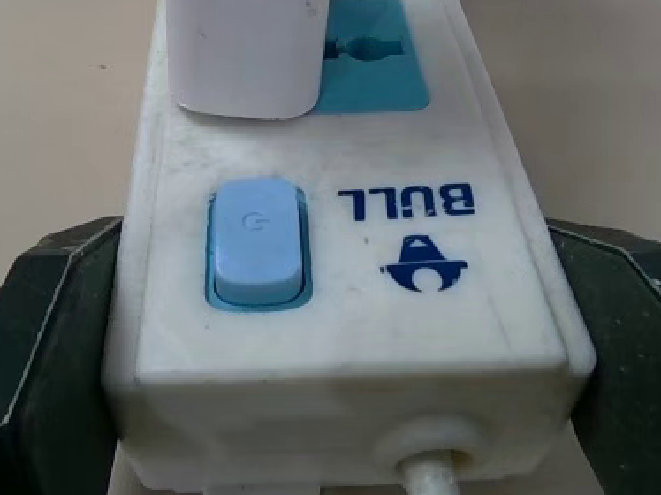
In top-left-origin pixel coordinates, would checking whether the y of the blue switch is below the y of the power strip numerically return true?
yes
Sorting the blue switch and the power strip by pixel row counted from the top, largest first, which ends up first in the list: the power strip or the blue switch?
the power strip
